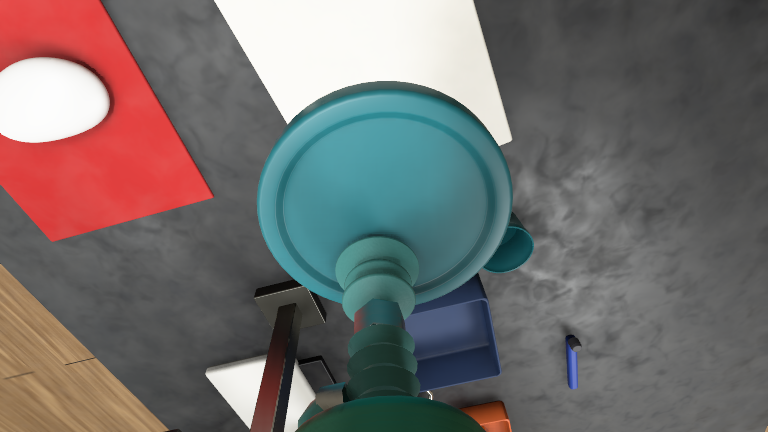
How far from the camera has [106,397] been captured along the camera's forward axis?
179.1cm

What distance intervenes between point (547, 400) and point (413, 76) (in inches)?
22.83

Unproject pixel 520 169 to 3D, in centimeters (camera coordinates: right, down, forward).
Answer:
(14.8, -5.0, 45.1)

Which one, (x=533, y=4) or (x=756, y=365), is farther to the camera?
(x=756, y=365)

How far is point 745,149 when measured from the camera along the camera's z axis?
0.45m

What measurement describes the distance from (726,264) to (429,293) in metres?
0.60

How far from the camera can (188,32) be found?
36.3 centimetres

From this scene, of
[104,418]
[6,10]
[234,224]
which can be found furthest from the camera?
[104,418]

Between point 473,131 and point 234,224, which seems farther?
point 234,224

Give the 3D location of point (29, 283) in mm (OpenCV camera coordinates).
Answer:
(-430, 82, 504)

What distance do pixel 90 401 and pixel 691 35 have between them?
2318mm

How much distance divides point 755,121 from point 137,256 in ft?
2.28

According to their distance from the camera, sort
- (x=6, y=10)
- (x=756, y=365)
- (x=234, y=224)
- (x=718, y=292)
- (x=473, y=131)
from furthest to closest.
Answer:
(x=756, y=365) → (x=718, y=292) → (x=234, y=224) → (x=6, y=10) → (x=473, y=131)

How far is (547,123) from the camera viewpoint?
424 mm

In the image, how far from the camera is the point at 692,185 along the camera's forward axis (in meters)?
0.47

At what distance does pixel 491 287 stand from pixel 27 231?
550 mm

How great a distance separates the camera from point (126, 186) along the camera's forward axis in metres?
0.43

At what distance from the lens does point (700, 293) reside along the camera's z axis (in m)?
0.57

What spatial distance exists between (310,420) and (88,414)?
2.37 meters

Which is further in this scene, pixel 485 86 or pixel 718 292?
pixel 718 292

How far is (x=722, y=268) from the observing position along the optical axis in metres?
0.54

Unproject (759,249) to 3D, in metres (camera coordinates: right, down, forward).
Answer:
(0.478, 0.043, 0.529)

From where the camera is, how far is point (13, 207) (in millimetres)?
447
